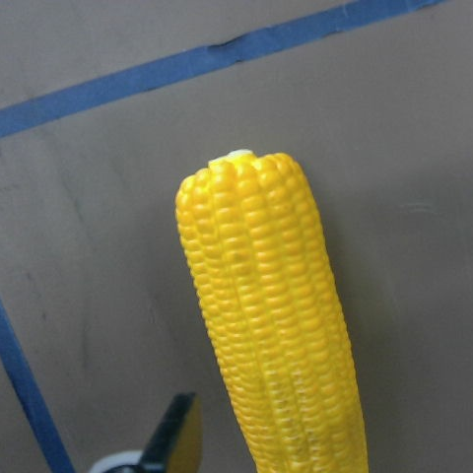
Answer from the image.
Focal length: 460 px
### Distance and direction, both horizontal and vertical, from the gripper's aim to the corn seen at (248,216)? [mm] Just the number. Use signs: + is right and down.
(-29, -66)

### Tell me the distance between the camera and the corn. [mm] Just the number.
145

